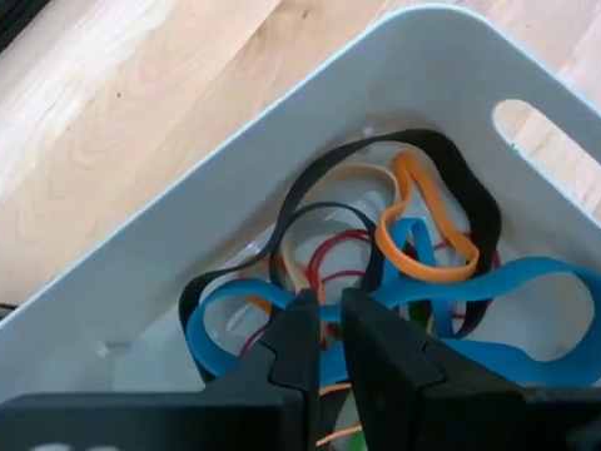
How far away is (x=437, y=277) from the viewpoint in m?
0.153

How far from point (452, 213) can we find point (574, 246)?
49 millimetres

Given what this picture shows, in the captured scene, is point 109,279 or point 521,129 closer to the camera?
point 109,279

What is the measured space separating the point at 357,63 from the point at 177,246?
0.084m

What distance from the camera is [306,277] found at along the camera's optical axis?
0.587 feet

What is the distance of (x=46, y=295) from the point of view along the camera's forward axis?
0.350ft

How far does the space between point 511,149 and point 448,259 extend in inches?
2.24

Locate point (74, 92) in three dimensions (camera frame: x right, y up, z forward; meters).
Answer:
(-0.121, 0.071, 0.212)

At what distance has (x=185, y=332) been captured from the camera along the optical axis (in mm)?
147

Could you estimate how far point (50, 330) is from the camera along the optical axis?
119mm

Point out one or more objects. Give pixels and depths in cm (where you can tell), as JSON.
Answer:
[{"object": "bin", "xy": [259, 138], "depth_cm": 12.3}, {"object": "thin orange strand", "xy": [341, 387]}]

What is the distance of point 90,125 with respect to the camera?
207 mm

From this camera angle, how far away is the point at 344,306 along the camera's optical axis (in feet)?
0.324

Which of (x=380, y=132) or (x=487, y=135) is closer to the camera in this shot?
(x=487, y=135)

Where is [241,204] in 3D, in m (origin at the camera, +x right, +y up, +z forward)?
(-0.022, 0.008, 0.149)

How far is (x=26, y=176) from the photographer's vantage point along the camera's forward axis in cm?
20.1

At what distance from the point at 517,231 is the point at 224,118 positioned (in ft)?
0.474
